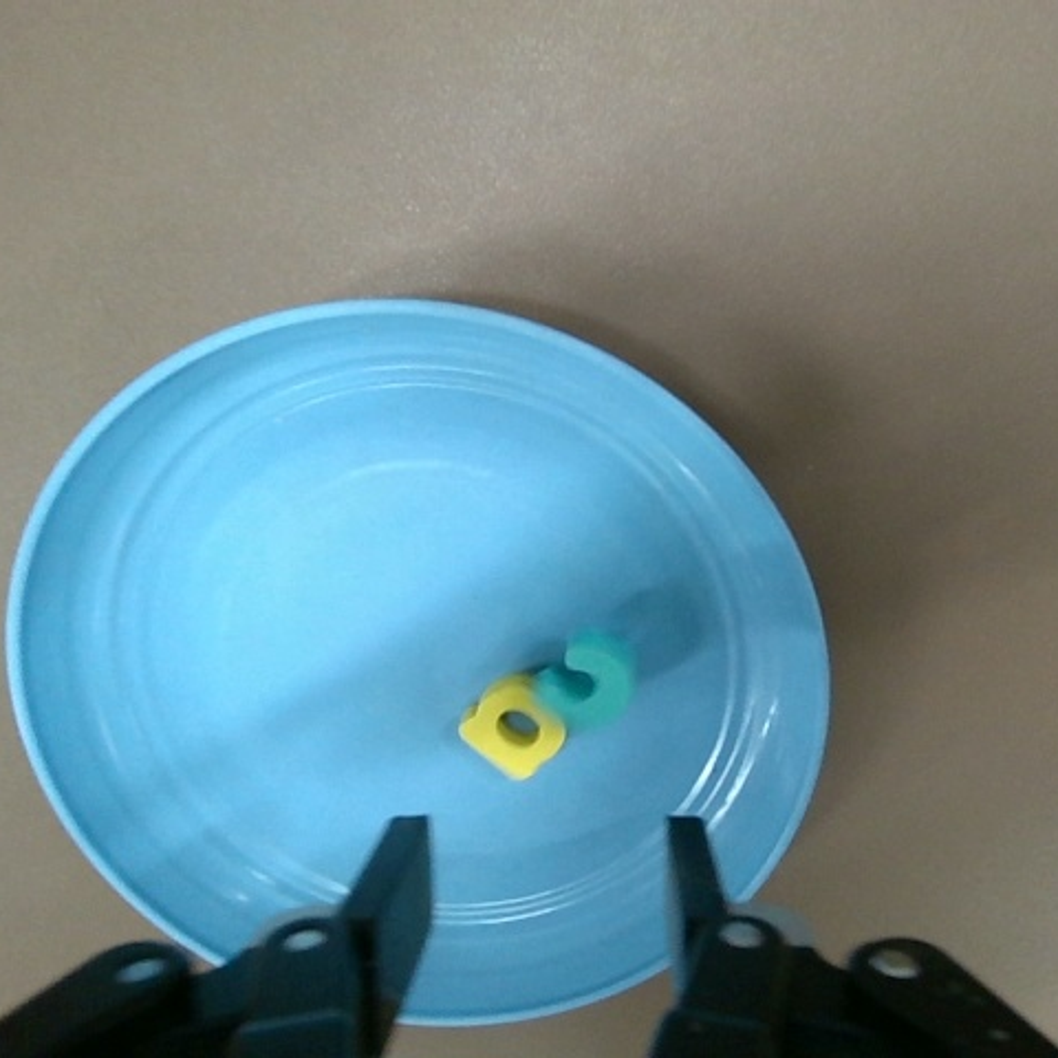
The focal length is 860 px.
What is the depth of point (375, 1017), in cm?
12.1
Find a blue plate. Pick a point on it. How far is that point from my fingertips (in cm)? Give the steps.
Where the fingertips would meet: pixel (546, 861), depth ≈ 16.4 cm
Blue plate: pixel (221, 554), depth ≈ 21.5 cm
Forward = object depth - fingertip depth = 21.5 - 16.4 = 5.1 cm
Right of the fingertips ≈ -8.5 cm
Down from the fingertips ≈ -5.8 cm
Distance = √(forward² + right² + down²) = √(5.1² + (-8.5)² + (-5.8)²) = 11.5 cm
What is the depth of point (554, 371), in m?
0.19
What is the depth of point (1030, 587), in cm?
22.2
